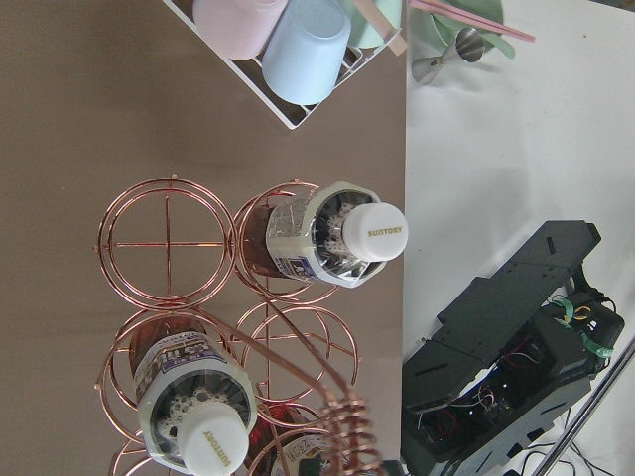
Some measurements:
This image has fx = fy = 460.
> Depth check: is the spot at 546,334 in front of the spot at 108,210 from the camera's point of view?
no
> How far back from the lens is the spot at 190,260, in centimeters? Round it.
51 cm
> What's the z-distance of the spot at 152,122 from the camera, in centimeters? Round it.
50 cm
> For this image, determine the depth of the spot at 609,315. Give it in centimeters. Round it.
73 cm
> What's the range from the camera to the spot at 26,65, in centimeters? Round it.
45 cm
